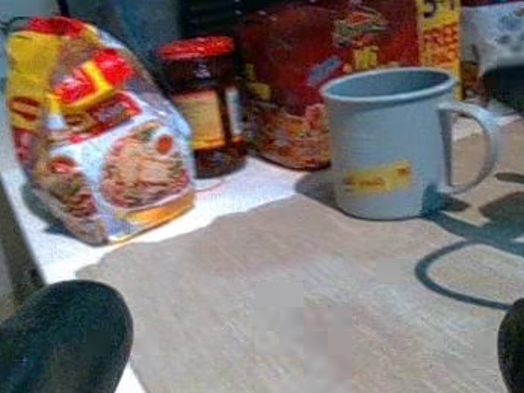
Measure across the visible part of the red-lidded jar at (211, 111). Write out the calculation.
Real span ≈ 11.2 cm
Edge pixels: (193, 38), (227, 173)
Span in the image = √((227 - 193)² + (173 - 38)²) = 139 px
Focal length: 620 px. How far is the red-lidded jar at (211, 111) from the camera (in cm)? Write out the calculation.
Depth = focal length · real span / span in the image = 620 · 11.2 / 139 = 50.0 cm
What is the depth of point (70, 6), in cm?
51.5
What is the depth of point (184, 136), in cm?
44.5
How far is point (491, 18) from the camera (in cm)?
51.4
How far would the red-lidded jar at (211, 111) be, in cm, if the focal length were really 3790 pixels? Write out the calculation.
Depth = focal length · real span / span in the image = 3790 · 11.2 / 139 = 305.4 cm
